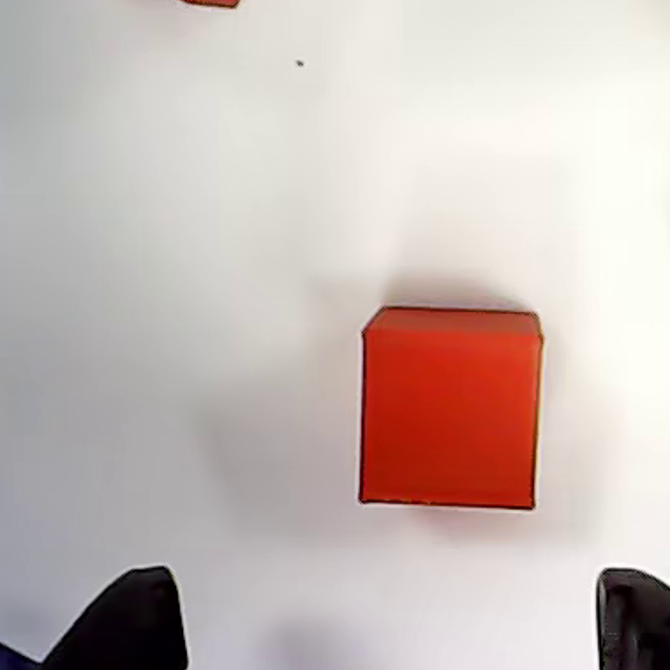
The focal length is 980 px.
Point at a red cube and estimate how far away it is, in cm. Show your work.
Location: (450, 376)
Edges: (364, 403), (537, 411)
Apparent span = sqrt((537 - 364)**2 + (411 - 403)**2) = 173 px
Real span ~ 2.2 cm
Distance from the camera = focal length * real span / apparent span = 980 * 2.2 / 173 = 12.5 cm
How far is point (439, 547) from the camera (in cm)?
14.9
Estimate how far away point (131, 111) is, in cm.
13.1
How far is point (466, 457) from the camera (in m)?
0.127
